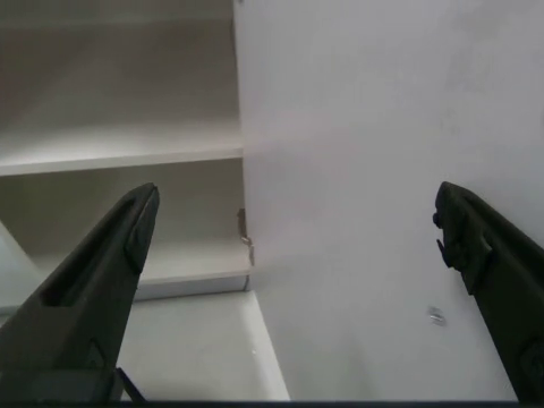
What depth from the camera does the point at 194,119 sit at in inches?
21.08

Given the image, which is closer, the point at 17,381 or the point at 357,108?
the point at 17,381

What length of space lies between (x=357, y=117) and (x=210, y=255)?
0.547 metres

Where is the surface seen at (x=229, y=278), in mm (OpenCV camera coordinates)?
(-87, 151, 751)

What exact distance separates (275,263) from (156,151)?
216 mm

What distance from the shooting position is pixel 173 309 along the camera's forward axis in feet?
2.491

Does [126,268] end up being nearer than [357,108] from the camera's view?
Yes

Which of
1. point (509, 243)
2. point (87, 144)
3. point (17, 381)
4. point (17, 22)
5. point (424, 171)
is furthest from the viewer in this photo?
point (17, 22)

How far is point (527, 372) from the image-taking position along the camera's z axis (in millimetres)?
77

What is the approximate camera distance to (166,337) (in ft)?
2.373

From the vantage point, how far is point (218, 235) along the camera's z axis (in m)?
0.725

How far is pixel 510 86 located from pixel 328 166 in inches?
5.63

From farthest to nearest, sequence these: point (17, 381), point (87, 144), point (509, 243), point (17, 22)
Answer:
point (17, 22), point (87, 144), point (509, 243), point (17, 381)

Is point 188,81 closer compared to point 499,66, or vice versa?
point 499,66

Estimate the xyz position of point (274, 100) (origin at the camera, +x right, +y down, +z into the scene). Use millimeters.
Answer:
(2, -91, 323)

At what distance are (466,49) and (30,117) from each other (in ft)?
1.987

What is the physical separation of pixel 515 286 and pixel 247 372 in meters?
0.670

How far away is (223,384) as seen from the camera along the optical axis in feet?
2.178

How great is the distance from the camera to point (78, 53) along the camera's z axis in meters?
0.661

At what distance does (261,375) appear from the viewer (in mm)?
670

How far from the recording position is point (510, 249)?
8.8 cm

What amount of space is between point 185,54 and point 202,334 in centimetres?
52.8

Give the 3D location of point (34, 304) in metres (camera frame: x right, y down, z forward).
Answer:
(-0.048, 0.020, 0.074)
